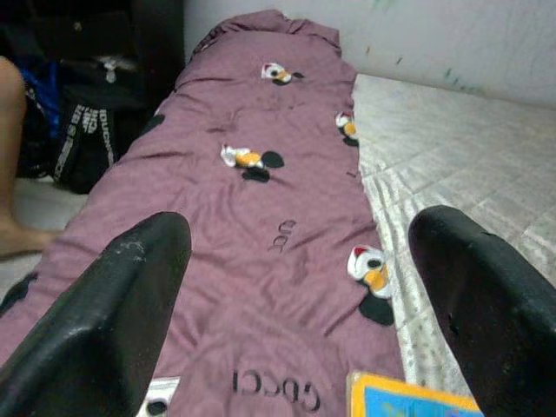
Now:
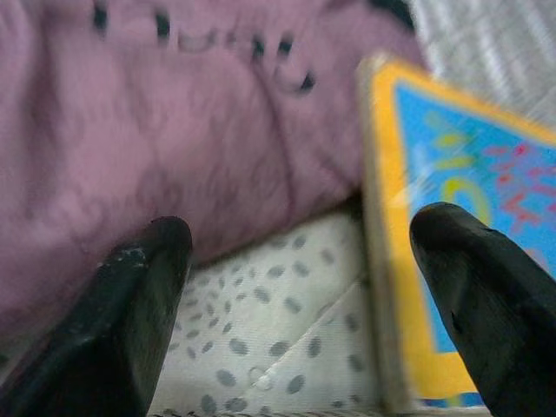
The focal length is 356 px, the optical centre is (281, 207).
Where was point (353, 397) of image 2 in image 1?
out of view
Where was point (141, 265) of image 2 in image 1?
on the gripper
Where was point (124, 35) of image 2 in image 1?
[238, 391]
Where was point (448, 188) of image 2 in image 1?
out of view
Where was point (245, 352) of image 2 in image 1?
out of view
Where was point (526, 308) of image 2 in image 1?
on the gripper
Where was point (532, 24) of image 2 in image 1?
hidden
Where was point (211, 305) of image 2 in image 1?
out of view
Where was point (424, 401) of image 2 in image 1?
out of view
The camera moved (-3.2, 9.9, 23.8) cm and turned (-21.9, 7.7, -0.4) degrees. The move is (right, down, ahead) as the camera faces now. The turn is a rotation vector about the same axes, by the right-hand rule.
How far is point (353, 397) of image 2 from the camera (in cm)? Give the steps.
Match in image 1: out of view, so can't triangulate
Depth by eye: about 14.7 cm
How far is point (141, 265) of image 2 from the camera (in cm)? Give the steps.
Match in image 1: it moves with the camera, so can't triangulate
Depth by eye: about 7.0 cm
